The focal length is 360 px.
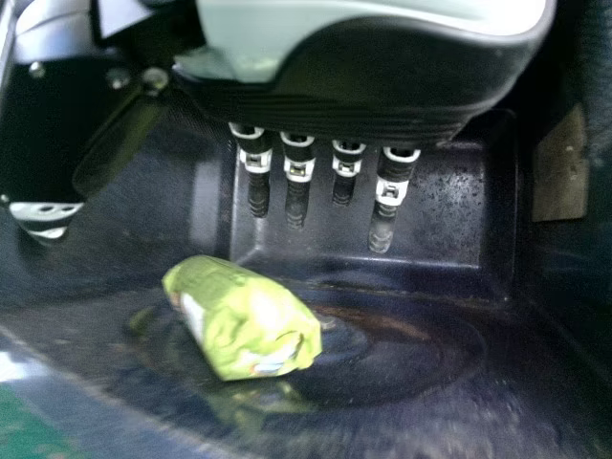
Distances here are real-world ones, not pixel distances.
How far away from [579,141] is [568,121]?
0.063 ft

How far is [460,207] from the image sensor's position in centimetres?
33.7

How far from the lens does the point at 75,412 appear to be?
107 mm

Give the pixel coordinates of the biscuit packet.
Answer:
[247,320]

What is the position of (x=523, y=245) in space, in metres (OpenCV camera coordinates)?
(0.156, 0.017, 0.269)

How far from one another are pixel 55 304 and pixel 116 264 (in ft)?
0.22

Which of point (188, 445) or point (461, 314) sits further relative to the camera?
point (461, 314)

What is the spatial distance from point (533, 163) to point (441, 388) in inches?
7.44

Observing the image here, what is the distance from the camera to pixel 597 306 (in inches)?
4.80

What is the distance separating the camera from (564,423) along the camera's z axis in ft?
0.31

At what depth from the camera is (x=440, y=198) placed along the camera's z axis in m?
0.34

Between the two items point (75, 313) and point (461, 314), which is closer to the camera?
point (75, 313)

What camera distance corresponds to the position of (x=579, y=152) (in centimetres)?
14.5

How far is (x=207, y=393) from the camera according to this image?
123 mm

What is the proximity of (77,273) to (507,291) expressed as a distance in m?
0.34

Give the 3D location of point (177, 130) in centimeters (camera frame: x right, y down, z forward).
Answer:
(-14.1, -8.5, 30.1)

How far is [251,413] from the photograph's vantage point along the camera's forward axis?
112mm

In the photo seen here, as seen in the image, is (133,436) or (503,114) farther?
(503,114)
